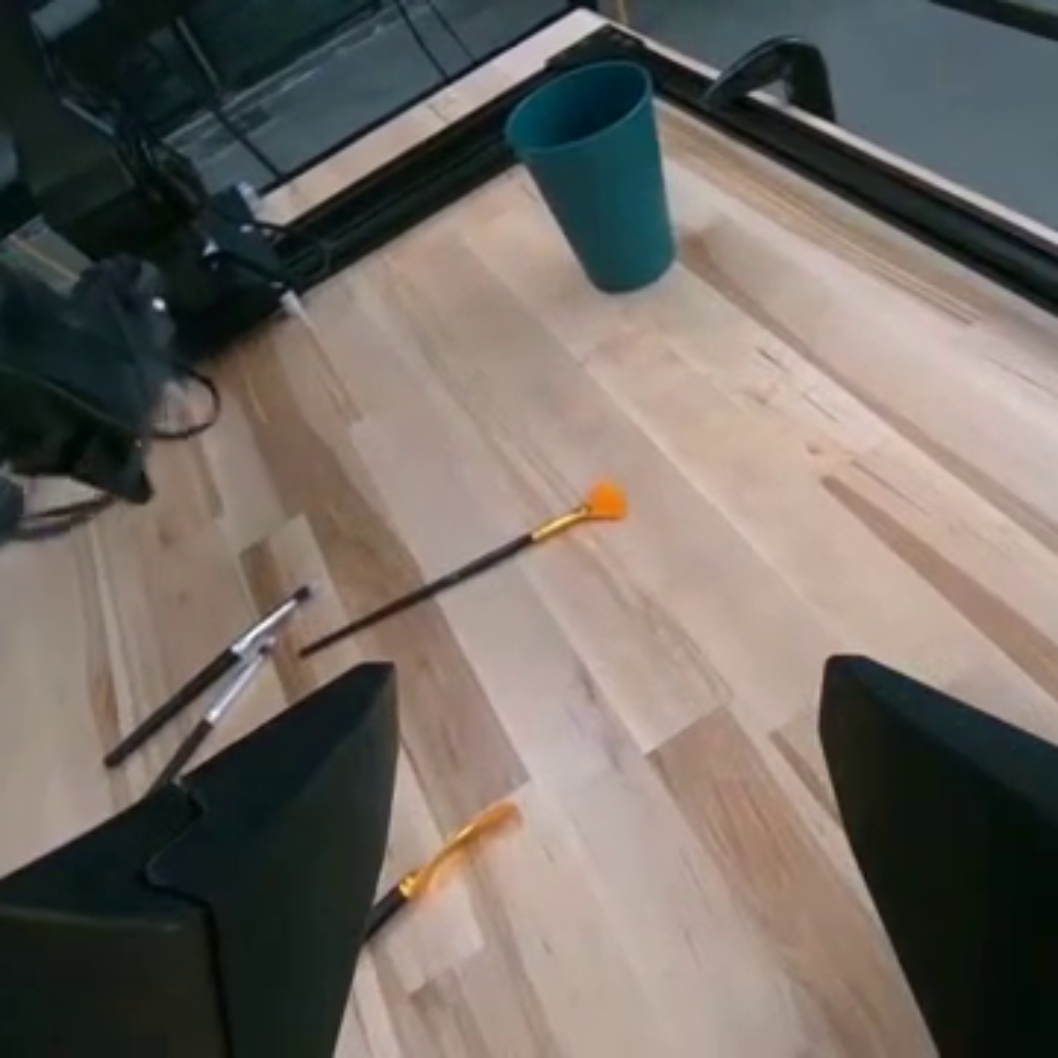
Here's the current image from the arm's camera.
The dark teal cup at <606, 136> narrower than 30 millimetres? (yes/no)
No

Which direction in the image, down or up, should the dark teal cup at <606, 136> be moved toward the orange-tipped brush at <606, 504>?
Down

